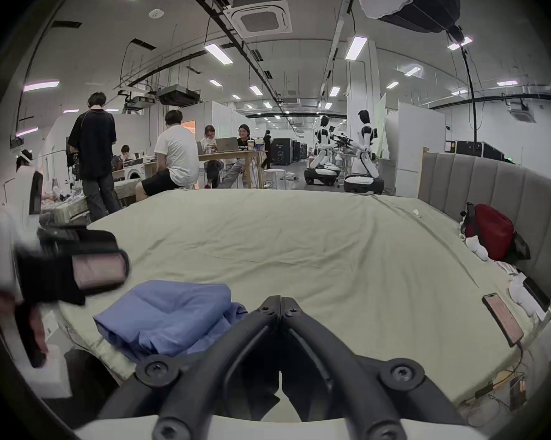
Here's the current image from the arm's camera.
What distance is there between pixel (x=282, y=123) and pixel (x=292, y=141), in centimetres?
My estimate is 104.8 cm.
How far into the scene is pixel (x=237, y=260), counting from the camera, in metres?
Looks like 0.421 m.
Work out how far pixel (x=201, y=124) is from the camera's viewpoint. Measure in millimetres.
It's 6169 mm away.
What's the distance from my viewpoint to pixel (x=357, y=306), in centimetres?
The camera is 27.4 cm from pixel (x=357, y=306).
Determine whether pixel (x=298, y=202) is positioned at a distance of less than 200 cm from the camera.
Yes.
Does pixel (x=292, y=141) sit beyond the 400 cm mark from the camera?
Yes.
